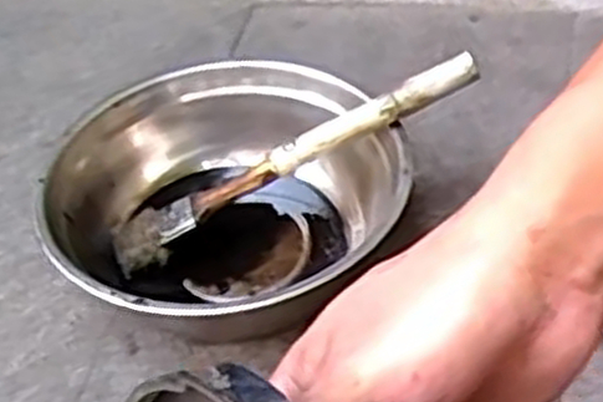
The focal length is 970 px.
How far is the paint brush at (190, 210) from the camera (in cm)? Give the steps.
Opposite edges: (115, 260), (466, 52)
Physical size across the view ≈ 28.8 cm
Size in the image = √((466 - 115)² + (260 - 52)²) = 408 px
Depth = focal length × physical size / size in the image = 970 × 28.8 / 408 = 68.5 cm
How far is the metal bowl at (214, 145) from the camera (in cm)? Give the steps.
Opposite edges: (37, 203), (409, 203)
Physical size across the view ≈ 26.2 cm
Size in the image = 409 - 37 = 372 px
Depth = focal length × physical size / size in the image = 970 × 26.2 / 372 = 68.3 cm
